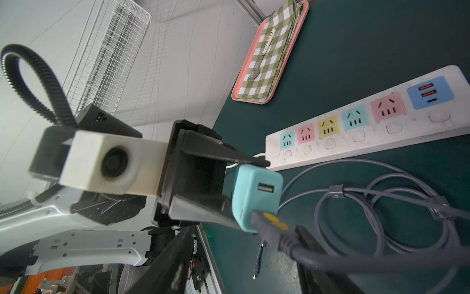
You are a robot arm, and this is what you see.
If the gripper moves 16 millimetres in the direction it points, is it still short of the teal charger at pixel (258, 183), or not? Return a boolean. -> true
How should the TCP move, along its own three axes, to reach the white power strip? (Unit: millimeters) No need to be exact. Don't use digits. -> right: two hundred thirty-one millimetres, then up: twenty-seven millimetres, then forward: one hundred forty-eight millimetres
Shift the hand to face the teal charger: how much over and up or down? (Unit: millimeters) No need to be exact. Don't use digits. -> right: eleven millimetres, then up: fifteen millimetres
